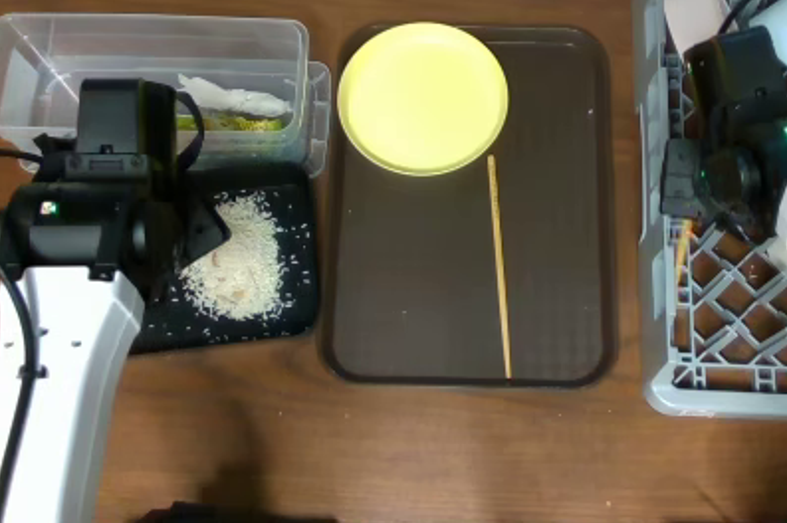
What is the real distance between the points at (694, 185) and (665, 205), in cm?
2.9
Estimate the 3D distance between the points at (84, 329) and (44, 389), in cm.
3.5
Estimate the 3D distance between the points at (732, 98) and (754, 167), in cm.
7.8
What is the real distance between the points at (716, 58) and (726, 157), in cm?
9.2
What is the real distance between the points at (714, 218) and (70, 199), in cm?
48.9
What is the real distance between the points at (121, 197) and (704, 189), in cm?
42.7
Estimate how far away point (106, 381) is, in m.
0.483
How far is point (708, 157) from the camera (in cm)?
69.5
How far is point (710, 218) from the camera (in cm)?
73.8
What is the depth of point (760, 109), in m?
0.617
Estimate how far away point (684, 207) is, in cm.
73.9
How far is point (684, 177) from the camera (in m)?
0.740
